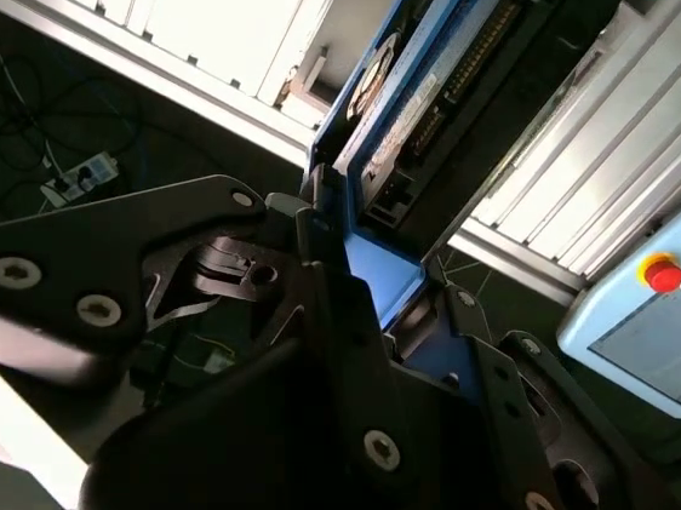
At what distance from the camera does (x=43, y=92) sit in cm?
121.0

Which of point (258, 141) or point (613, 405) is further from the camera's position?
point (613, 405)

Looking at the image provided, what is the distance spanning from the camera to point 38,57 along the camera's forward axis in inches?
45.97

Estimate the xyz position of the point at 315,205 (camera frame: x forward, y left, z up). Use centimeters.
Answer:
(13.5, 0.7, 1.4)

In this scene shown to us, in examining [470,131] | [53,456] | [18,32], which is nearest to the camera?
[53,456]

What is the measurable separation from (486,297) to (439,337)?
1.546 meters

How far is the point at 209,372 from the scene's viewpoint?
1.725 meters

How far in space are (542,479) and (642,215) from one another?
482mm

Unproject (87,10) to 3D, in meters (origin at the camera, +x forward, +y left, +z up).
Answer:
(0.373, 0.204, 0.198)

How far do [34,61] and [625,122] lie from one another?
1.327 meters

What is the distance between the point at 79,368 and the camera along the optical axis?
63 mm

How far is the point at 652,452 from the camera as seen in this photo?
1938 millimetres

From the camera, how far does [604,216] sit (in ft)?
1.556

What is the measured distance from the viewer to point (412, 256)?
0.451 ft

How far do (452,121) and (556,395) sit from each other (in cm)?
7.0

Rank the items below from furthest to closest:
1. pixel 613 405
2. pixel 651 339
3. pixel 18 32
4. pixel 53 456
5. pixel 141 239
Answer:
1. pixel 613 405
2. pixel 18 32
3. pixel 651 339
4. pixel 141 239
5. pixel 53 456

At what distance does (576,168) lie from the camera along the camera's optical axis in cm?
44.9

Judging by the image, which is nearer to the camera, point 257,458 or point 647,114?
point 257,458

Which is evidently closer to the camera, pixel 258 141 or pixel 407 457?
pixel 407 457

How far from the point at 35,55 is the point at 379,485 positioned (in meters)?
1.451

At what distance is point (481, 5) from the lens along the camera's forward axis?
114 mm

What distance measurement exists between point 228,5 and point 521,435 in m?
0.388

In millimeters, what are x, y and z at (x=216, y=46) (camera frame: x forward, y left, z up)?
(389, 103, 173)
